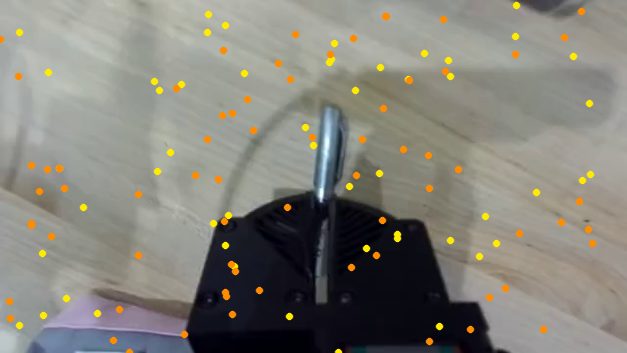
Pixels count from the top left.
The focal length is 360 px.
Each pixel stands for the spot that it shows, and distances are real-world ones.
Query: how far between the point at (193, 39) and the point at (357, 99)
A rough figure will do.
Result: 0.10 m
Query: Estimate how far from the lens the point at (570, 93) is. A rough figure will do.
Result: 0.19 m
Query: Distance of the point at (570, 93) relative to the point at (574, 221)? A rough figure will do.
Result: 0.07 m
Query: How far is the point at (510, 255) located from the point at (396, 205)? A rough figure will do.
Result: 0.07 m
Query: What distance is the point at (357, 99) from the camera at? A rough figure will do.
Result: 0.20 m
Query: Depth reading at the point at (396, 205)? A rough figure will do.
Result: 0.21 m
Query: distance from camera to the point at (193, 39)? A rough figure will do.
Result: 0.21 m
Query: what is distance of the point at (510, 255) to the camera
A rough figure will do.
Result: 0.20 m
